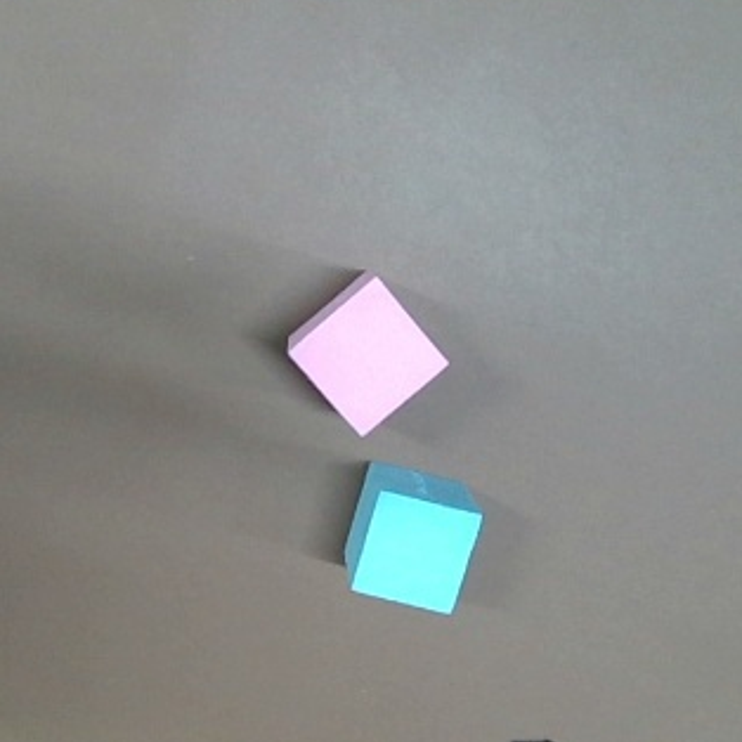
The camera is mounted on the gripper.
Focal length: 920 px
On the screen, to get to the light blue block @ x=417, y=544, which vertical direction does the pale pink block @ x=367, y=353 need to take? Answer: down
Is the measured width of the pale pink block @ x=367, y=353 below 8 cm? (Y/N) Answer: Y
